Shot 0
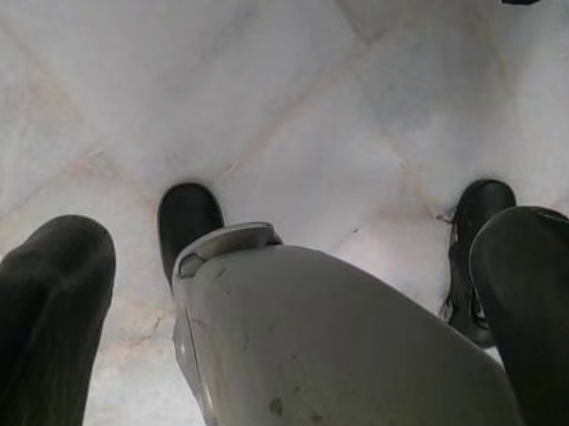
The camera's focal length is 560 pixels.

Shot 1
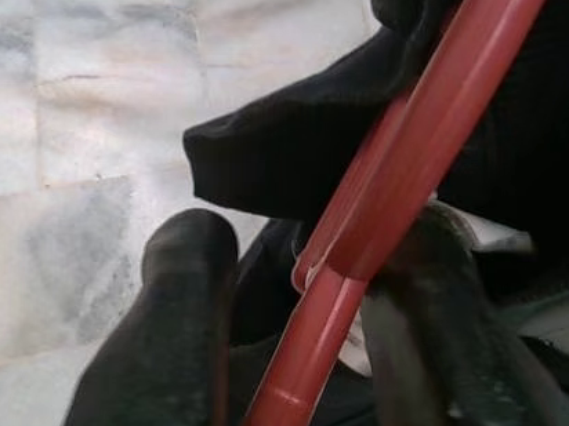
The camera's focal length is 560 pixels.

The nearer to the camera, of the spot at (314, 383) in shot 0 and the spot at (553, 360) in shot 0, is the spot at (553, 360) in shot 0.
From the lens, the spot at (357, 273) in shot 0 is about 16.0 cm away.
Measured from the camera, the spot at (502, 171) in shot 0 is 63.5 cm away.
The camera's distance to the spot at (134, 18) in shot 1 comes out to 101.4 cm.
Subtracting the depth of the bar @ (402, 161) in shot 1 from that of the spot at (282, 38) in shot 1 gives 97.8 cm.
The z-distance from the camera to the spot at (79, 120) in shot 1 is 89.9 cm.
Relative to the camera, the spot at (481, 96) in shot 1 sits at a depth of 7.0 cm.
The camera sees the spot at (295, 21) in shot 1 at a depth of 107.6 cm.
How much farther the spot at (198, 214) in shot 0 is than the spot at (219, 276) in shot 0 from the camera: 36.6 cm.
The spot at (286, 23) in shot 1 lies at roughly 107.0 cm from the camera.
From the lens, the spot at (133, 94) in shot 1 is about 93.9 cm away.
